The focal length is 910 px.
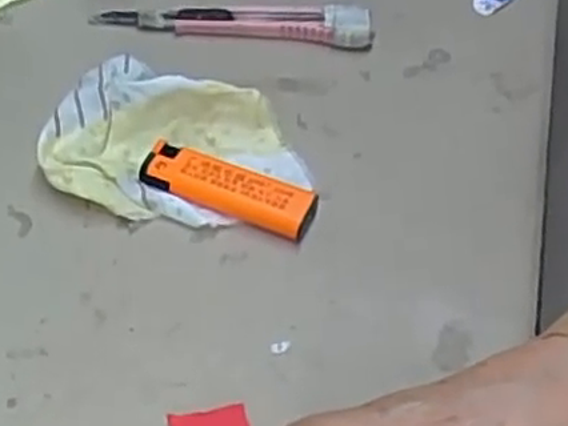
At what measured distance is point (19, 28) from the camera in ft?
1.63

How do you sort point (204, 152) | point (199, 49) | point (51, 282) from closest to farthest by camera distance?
1. point (51, 282)
2. point (204, 152)
3. point (199, 49)

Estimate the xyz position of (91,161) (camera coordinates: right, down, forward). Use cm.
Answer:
(-8.8, -2.3, 41.1)

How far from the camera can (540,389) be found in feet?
0.86

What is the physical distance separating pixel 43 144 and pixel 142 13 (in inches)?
4.43

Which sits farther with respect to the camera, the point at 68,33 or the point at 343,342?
the point at 68,33

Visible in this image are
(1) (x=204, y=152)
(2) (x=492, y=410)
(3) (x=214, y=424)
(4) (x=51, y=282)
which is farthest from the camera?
(1) (x=204, y=152)

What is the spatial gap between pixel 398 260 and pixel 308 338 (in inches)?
2.28

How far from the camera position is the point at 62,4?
50.5cm

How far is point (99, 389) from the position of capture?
0.36 metres

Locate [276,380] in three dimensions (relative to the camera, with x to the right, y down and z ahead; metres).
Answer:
(-0.003, 0.066, 0.362)

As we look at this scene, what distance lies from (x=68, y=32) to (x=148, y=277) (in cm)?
17.3

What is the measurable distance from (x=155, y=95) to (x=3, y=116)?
85mm

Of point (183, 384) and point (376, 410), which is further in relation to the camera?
point (183, 384)

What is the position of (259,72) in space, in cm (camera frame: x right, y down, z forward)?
(-1.3, -7.4, 48.0)

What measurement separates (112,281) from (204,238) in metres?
0.04

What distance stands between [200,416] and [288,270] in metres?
0.08

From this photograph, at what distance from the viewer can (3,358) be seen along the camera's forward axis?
1.193ft

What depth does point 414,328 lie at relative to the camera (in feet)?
1.25

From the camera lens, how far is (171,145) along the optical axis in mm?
426

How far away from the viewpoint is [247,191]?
0.41 m

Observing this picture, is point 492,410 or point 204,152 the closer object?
point 492,410

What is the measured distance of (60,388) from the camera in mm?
357
